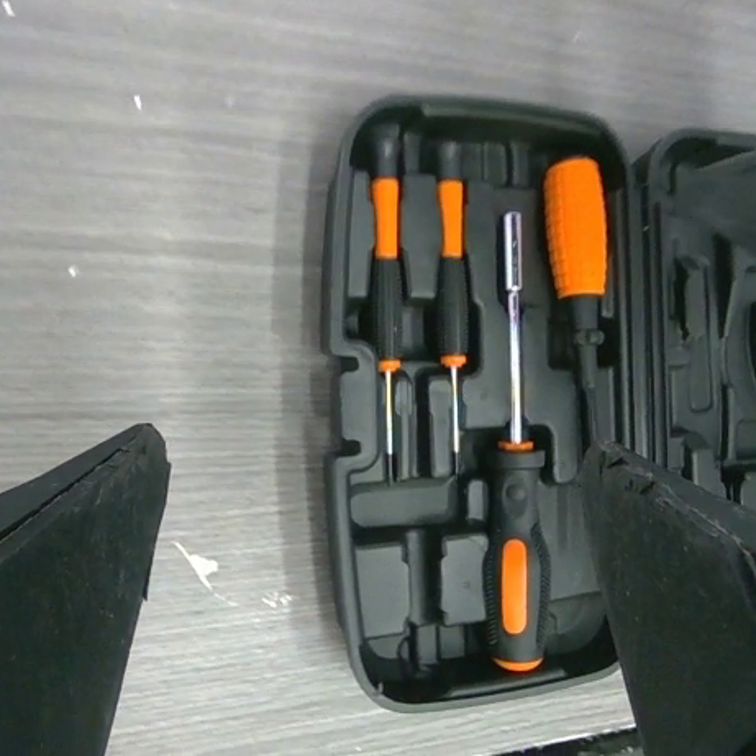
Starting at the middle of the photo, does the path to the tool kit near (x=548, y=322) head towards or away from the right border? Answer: towards
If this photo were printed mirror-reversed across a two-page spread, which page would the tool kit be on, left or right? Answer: left
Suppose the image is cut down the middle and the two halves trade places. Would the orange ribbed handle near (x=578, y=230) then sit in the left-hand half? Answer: yes
